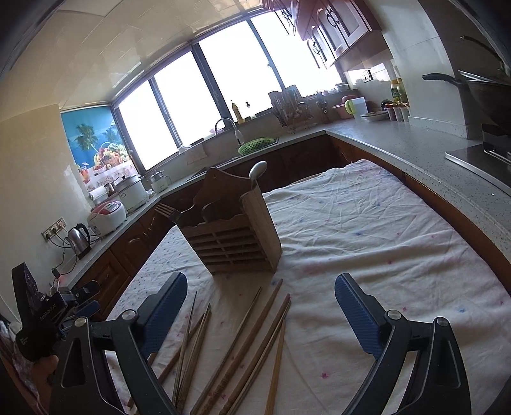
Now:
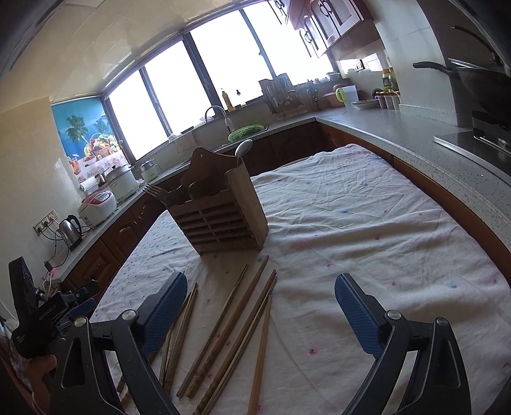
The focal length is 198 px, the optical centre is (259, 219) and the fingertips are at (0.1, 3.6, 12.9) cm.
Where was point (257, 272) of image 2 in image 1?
[271, 295]
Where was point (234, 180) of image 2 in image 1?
[249, 204]
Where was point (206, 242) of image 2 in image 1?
[219, 263]
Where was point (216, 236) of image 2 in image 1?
[229, 258]
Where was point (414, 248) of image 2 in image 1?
[425, 273]
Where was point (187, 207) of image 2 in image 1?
[201, 229]
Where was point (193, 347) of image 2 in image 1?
[206, 368]
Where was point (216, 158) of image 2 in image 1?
[229, 180]
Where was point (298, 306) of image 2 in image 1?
[312, 332]
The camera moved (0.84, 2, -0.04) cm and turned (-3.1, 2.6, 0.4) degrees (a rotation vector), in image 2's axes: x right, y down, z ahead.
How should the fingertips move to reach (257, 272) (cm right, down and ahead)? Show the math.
In image 1: (271, 295)
Lens distortion: too large to triangulate
Depth ≈ 27.9 cm
Right of the camera ≈ -0.4 cm
Down from the camera ≈ 7.7 cm
Offset = (right, down, depth) − fingertips = (-0.4, 7.7, 27.9) − (0.1, 3.6, 12.9) = (-0.5, 4.1, 15.0) cm
If I closed now, would that point be between the fingertips? no
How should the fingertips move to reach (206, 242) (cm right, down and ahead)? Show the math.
In image 1: (219, 263)
Lens distortion: small
With the camera's turn undone = (219, 263) rotated by (3.1, -2.6, -0.4) degrees = (210, 253)
Disparity in y = 253 − 242 = 11 px
Pixels from centre = 253 − 219 = 34 px
Depth = (focal length × move down − pixels from centre × move ahead) ÷ disparity = (198 × 2 − 34 × (-0.04)) ÷ 11 = (396 − (-1.36)) ÷ 11 = 397.36 ÷ 11 = 36.1 cm
Right of the camera ≈ -9.9 cm
Down from the camera ≈ 4.5 cm
Offset = (right, down, depth) − fingertips = (-9.9, 4.5, 36.1) − (0.1, 3.6, 12.9) = (-10.0, 0.9, 23.2) cm
If I closed now, would that point be between the fingertips? no
